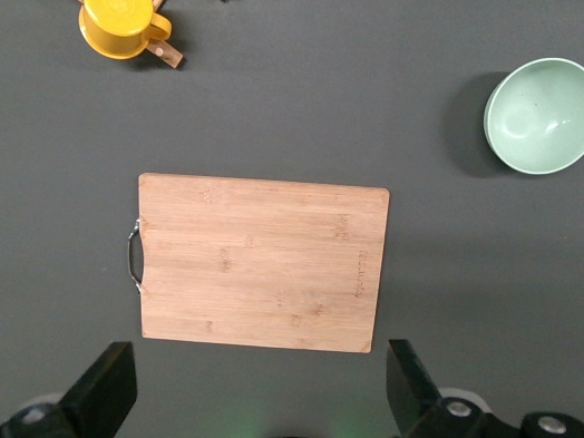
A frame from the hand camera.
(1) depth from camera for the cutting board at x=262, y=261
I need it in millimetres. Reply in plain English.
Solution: The picture puts the cutting board at x=262, y=261 at a depth of 598 millimeters.
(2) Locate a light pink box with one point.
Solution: I can't spot any light pink box.
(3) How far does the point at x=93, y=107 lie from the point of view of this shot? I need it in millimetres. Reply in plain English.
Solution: The camera depth at the point at x=93, y=107 is 559 millimeters.
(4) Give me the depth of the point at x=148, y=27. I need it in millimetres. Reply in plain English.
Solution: From the viewpoint of this photo, the point at x=148, y=27 is 454 millimeters away.
